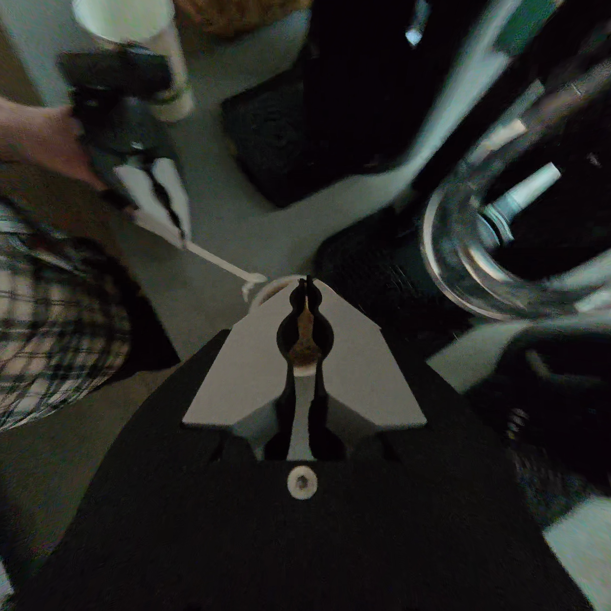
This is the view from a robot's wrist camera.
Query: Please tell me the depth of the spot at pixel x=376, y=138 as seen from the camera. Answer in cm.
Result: Around 34.9 cm.
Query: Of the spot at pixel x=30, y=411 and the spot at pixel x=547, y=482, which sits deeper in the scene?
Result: The spot at pixel x=30, y=411.
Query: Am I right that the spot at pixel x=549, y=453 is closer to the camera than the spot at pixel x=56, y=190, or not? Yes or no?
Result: Yes.
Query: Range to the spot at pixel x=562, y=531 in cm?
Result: Around 32.4 cm.
